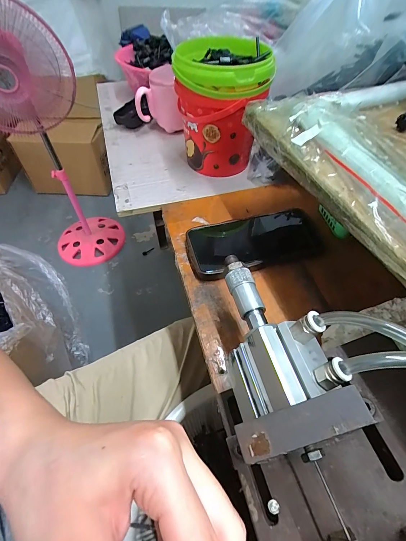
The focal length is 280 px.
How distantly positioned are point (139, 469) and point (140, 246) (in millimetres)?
1235

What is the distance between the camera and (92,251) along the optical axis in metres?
1.287

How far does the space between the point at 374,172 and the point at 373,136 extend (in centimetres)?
6.9

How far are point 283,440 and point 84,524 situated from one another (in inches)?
3.84

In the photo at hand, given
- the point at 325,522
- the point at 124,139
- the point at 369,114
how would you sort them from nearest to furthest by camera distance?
the point at 325,522 → the point at 369,114 → the point at 124,139

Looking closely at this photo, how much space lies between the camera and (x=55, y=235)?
4.568 feet

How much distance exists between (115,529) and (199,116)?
1.373 ft

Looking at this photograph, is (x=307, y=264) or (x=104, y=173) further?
(x=104, y=173)

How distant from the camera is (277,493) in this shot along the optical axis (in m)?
0.192

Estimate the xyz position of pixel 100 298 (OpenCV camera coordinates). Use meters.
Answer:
(-0.427, 0.114, 1.168)

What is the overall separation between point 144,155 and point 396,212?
1.385 ft

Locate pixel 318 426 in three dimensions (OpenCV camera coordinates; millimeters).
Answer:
(60, 81, 147)

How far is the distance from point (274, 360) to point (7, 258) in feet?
2.531

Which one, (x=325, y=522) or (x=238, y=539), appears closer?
(x=238, y=539)

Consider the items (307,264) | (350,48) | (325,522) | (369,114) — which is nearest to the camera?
(325,522)

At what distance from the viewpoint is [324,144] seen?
241 mm

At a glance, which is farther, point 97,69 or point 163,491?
point 97,69

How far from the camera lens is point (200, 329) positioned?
0.295 meters

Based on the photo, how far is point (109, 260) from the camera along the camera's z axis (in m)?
1.263

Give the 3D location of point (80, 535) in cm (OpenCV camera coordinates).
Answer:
(-4.5, 9.8, 10.4)

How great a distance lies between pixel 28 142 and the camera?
129.0cm

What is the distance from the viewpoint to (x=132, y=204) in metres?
0.416

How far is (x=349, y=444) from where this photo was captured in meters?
0.194
